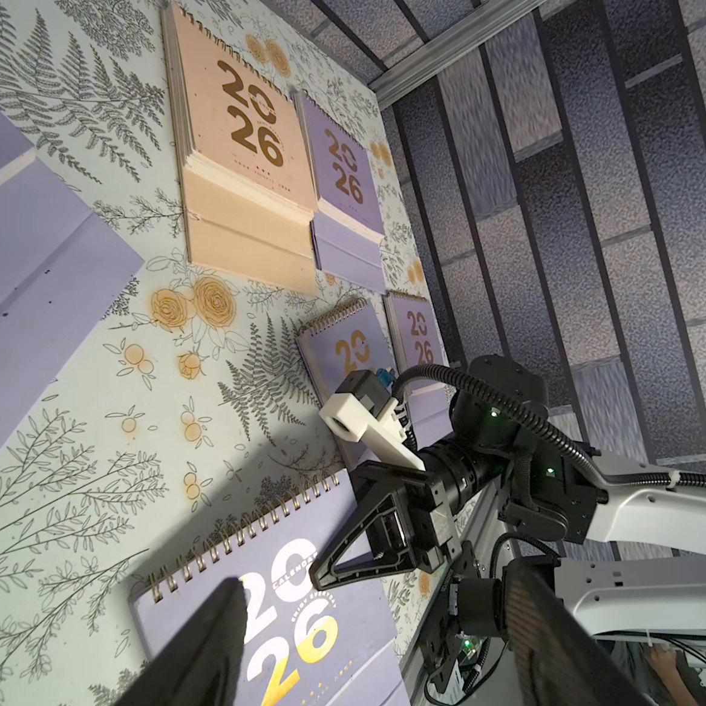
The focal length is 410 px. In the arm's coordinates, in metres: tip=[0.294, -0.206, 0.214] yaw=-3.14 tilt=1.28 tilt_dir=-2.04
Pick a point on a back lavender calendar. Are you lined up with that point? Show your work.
Back lavender calendar: pixel (317, 669)
Spot straight below the gripper: (20, 610)
Gap right in the picture ~ 0.195 m
Gap up in the picture ~ -0.030 m
Picture right, in the arm's axes = (cos(yaw), sin(yaw)) = (cos(-3.14), sin(-3.14)) = (-1.000, -0.002)
Picture up, in the arm's axes = (-sin(yaw), cos(yaw)) = (0.002, -1.000)
Move = gap right * picture right + gap up * picture up = 0.195 * (-1.000, -0.002) + (-0.030) * (0.002, -1.000) = (-0.195, 0.030) m
Goal = tip + move = (0.294, -0.206) + (-0.195, 0.030) = (0.099, -0.176) m
Length of the move = sqrt((-0.195)**2 + 0.030**2) = 0.197 m
Lined up (within 0.02 m)? 0.197 >= 0.02, so no
